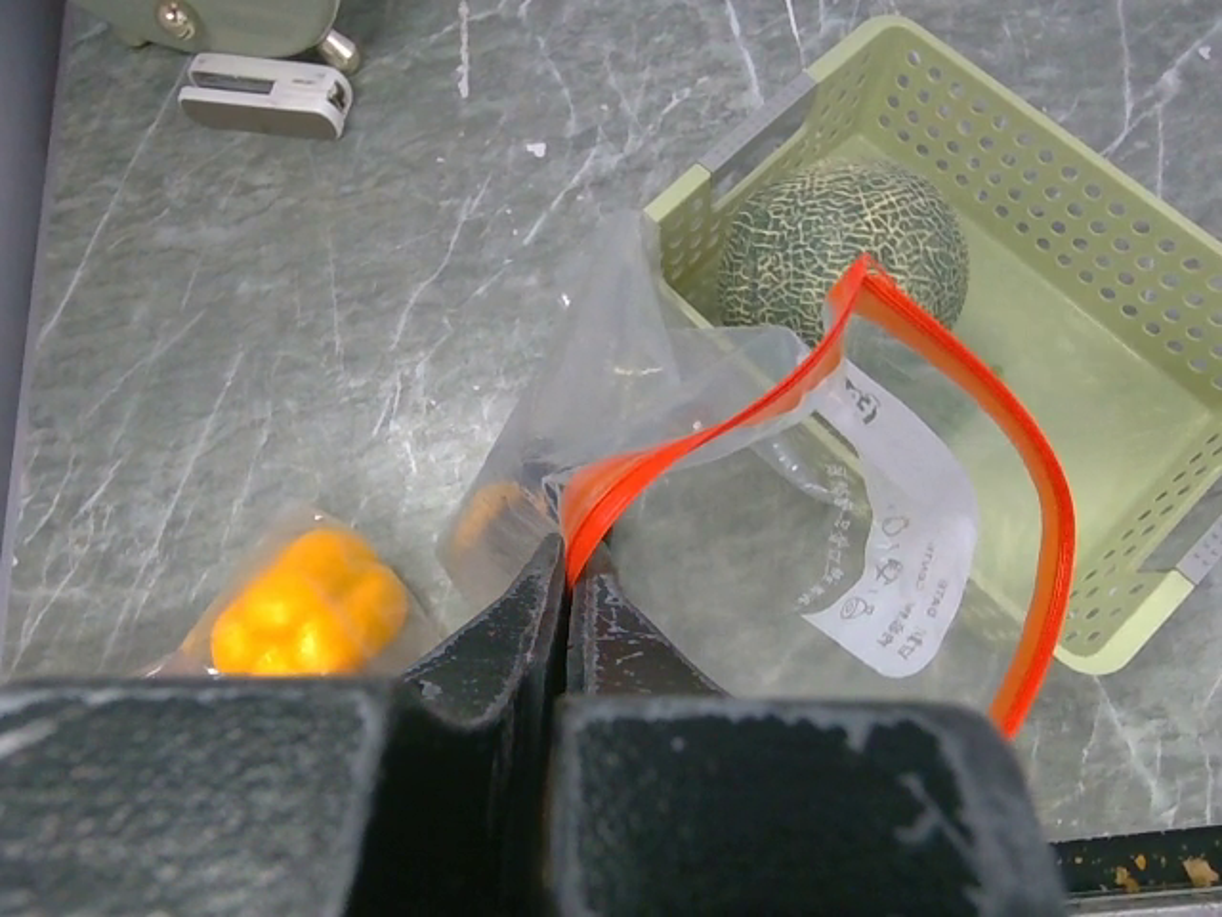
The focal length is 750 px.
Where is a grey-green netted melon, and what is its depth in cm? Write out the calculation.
Position in the image: (841, 232)
Endpoints: (720, 262), (961, 231)
Apparent size = sqrt((961 - 720)**2 + (262 - 231)**2) = 243 px
Real size ~ 11.1 cm
Distance = focal length * real size / apparent size = 750 * 11.1 / 243 = 34.3 cm
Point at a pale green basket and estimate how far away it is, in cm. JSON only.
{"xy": [1106, 287], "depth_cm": 41.1}
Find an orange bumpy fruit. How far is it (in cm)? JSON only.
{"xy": [306, 604], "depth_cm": 31.9}
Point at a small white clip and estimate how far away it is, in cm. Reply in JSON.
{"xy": [268, 92], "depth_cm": 47.0}
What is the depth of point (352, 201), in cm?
47.6
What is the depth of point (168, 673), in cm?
40.4
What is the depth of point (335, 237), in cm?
47.0
